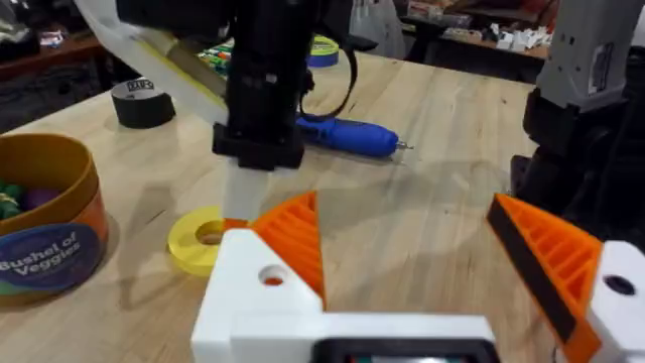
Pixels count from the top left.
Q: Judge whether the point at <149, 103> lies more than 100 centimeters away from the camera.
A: no
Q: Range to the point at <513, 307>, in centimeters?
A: 34.4 centimeters or so.
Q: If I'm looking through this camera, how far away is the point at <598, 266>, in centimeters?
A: Somewhere near 14.4 centimeters.
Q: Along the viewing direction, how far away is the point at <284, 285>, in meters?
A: It's 0.129 meters away.
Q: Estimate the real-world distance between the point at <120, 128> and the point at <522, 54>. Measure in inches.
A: It's about 67.6 inches.
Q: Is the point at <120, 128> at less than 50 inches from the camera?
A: yes
